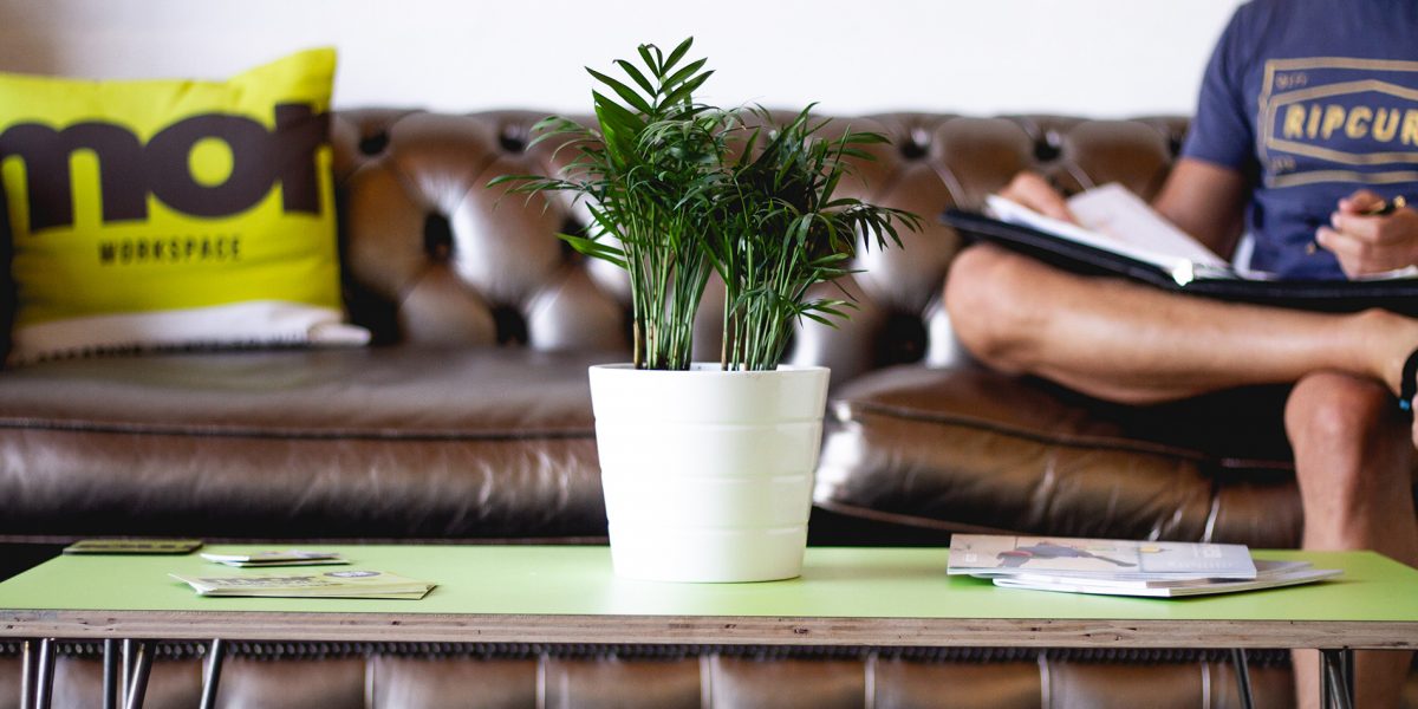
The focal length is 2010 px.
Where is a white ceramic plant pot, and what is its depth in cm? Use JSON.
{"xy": [709, 468], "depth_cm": 140.5}
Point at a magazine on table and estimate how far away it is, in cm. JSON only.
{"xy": [1121, 566], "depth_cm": 141.5}
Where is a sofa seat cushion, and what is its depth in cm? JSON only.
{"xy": [1058, 460], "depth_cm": 198.2}
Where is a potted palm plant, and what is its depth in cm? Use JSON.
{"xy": [766, 255], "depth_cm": 142.6}
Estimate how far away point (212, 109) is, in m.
2.437
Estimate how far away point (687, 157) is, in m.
1.401
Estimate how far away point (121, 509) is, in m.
1.898
